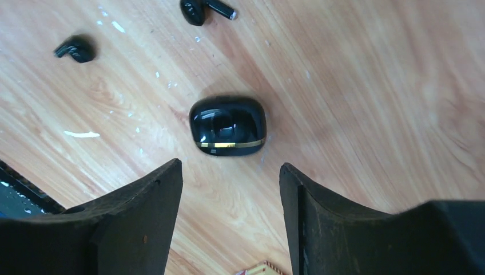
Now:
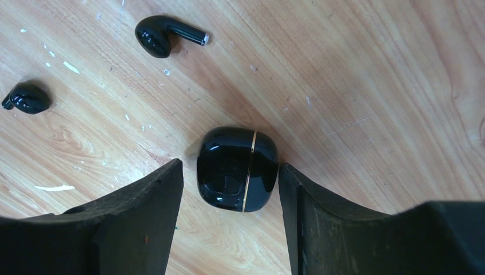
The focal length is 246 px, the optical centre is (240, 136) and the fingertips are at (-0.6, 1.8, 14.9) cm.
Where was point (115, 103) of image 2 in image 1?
[150, 62]
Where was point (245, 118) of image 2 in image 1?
[255, 84]
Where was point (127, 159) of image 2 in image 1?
[150, 112]
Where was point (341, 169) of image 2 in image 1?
[328, 137]
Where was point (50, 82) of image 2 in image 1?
[97, 38]
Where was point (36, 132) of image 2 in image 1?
[76, 81]
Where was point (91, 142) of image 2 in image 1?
[122, 94]
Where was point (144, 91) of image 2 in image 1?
[176, 54]
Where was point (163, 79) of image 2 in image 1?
[193, 45]
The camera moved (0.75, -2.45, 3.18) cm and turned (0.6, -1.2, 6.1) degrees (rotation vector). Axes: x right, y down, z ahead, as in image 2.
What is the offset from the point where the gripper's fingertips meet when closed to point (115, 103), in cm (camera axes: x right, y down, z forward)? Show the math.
Match in image 1: (150, 62)
Lens distortion: small
Corrected for the turn = (150, 62) rotated by (-0.6, 1.2, -6.1) degrees = (149, 75)
Parallax in x = 149 - 115 = 34 px
Pixels from centre = 149 - 240 = -91 px
Depth = (focal length * move right - pixels from centre * move ahead) / parallax = (246 * 0.75 - (-91) * 3.18) / 34 = (184.5 - (-289.38)) / 34 = 473.88 / 34 = 13.9 cm
Right of the camera = (x - centre x) * depth / focal length = (115 - 240) * 13.9 / 246 = -7.1 cm
Down from the camera = (y - centre y) * depth / focal length = (103 - 136) * 13.9 / 246 = -1.9 cm
Offset = (right, down, depth) - fingertips = (-7.1, -1.9, 13.9) - (-0.6, 1.8, 14.9) = (-6.5, -3.7, -1.0) cm
If I closed now, would that point be between the fingertips? no
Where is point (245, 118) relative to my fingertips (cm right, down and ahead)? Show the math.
Match in image 1: (255, 84)
Lens distortion: small
Corrected for the turn = (255, 84) rotated by (-0.6, 1.2, -6.1) degrees = (255, 85)
Parallax in y = 85 - 118 = -33 px
Pixels from centre = 85 - 136 = -51 px
Depth = (focal length * move down - pixels from centre * move ahead) / parallax = (246 * (-2.45) - (-51) * 3.18) / (-33) = (-602.7 - (-162.18)) / (-33) = -440.52 / (-33) = 13.3 cm
Right of the camera = (x - centre x) * depth / focal length = (245 - 240) * 13.3 / 246 = 0.3 cm
Down from the camera = (y - centre y) * depth / focal length = (118 - 136) * 13.3 / 246 = -1.0 cm
Offset = (right, down, depth) - fingertips = (0.3, -1.0, 13.3) - (-0.6, 1.8, 14.9) = (0.9, -2.8, -1.6) cm
If I closed now, would that point be between the fingertips? no
